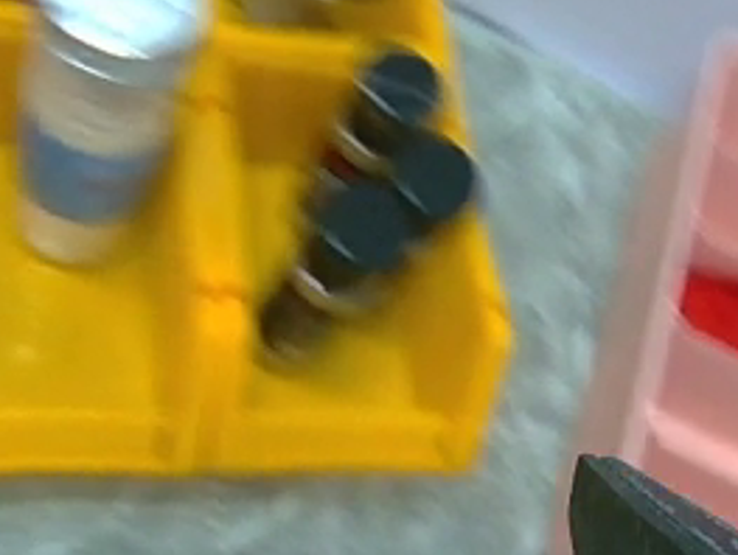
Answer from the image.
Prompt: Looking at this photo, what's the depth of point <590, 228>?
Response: 61.0 cm.

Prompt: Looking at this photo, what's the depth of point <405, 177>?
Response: 43.8 cm.

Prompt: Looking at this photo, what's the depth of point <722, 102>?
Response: 61.1 cm.

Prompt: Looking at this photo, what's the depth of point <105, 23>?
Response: 36.8 cm.

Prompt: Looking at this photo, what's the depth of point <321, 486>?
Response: 48.2 cm.

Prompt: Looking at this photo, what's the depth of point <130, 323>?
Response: 48.2 cm.

